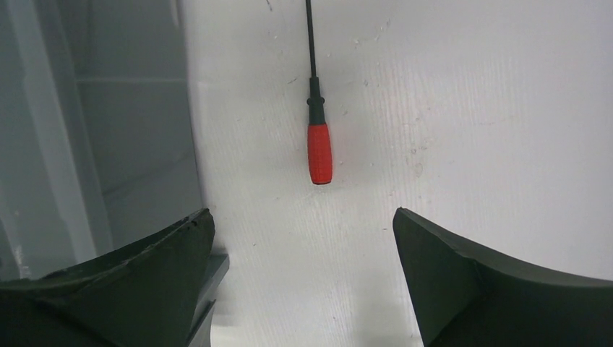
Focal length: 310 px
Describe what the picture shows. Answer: A screwdriver with a red and black handle lies on a white surface beside a grey bin, with two black gripper fingers at the bottom of the view.
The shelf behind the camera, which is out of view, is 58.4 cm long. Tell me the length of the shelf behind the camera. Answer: The shelf is 58.4 cm long.
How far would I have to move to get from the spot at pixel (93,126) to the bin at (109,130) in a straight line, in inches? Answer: 0.5 in
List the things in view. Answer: Screwdriver, grey bin, white tabletop, black gripper fingers
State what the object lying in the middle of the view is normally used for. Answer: It is normally used for turning screws.
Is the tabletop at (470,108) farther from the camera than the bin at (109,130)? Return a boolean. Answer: true
